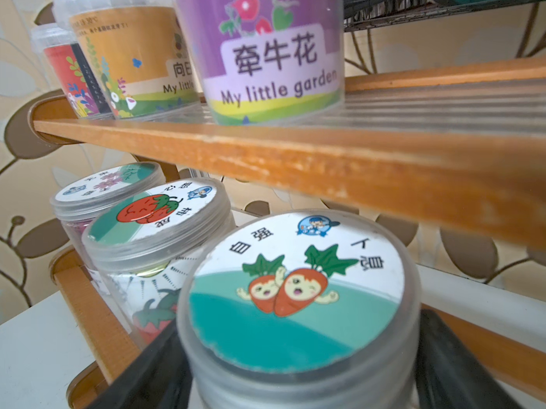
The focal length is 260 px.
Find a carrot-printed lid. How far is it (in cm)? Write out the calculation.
Pixel: (296, 294)
Edge pixels: (186, 311), (416, 271)
Apparent size = √((416 - 186)² + (311 - 271)²) = 233 px
Real size ≈ 7.3 cm
Depth = focal length · real size / apparent size = 260 · 7.3 / 233 = 8.1 cm
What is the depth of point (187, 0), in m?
0.08
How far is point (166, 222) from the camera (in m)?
0.14
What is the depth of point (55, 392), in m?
0.34
